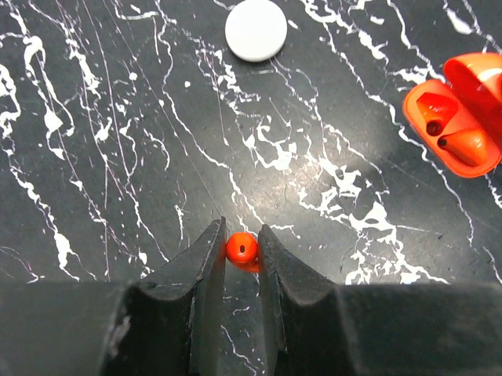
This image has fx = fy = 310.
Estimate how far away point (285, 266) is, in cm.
8.9
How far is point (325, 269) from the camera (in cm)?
22.9
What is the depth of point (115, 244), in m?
0.244
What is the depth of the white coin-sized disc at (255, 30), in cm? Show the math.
Real size ≈ 4.9 cm
Edge pixels: (225, 30), (286, 30)
Apparent size = 286 - 225 = 61 px
Depth = focal length * real size / apparent size = 310 * 4.9 / 61 = 24.9 cm
